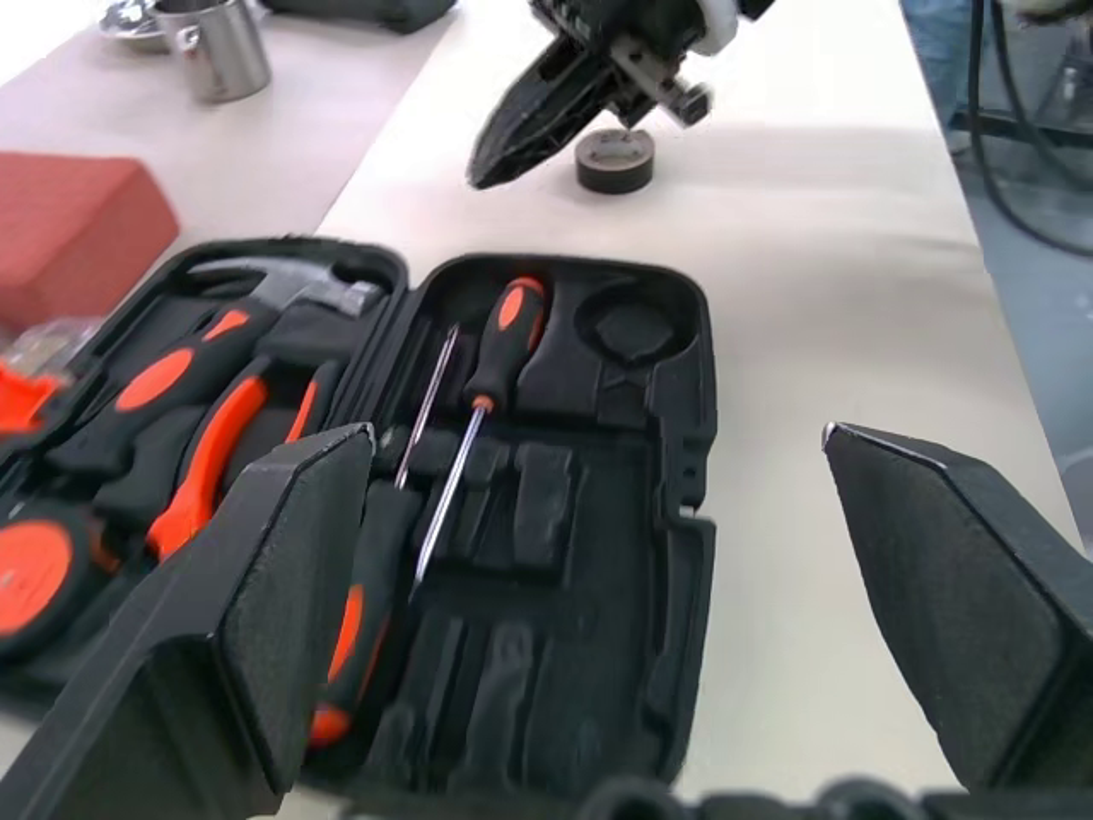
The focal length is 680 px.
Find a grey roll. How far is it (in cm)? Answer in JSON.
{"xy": [615, 159], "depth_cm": 40.4}
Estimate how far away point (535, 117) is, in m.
0.31
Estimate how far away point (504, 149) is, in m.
0.32
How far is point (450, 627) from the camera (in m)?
0.22
